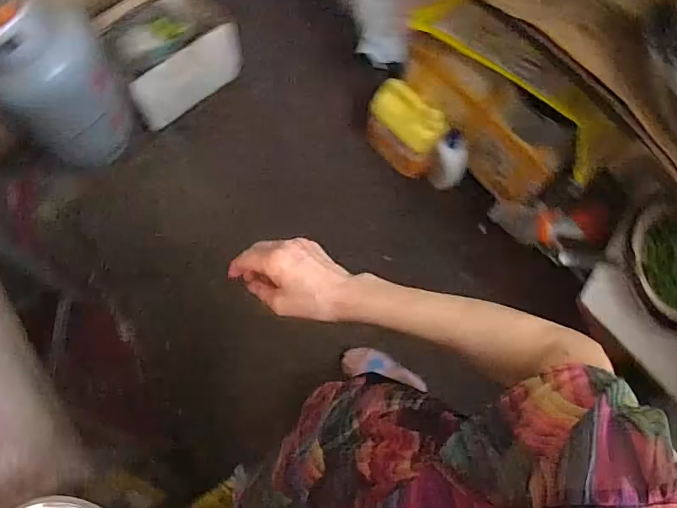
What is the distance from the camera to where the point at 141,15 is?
1.34 m

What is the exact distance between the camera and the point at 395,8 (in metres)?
1.27

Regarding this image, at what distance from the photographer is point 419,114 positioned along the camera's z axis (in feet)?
4.24

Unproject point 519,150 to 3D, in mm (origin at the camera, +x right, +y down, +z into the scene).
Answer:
(462, -262, 1235)

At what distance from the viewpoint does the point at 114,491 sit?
1026mm

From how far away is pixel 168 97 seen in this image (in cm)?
139.4

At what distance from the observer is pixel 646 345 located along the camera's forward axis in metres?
1.16

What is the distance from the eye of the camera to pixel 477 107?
49.82 inches

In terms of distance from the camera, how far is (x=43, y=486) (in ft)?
1.72

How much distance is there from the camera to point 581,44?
2.530 feet

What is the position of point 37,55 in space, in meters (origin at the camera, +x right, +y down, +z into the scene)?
(-0.682, -0.477, 0.988)
